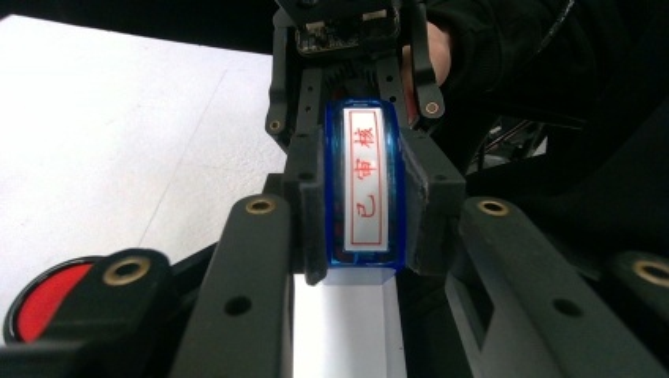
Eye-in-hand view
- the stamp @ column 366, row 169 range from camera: 10.0 centimetres
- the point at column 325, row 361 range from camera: 21.9 centimetres
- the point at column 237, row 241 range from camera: 6.8 centimetres
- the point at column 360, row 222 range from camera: 9.8 centimetres
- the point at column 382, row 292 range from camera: 26.0 centimetres
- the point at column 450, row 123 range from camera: 40.4 centimetres
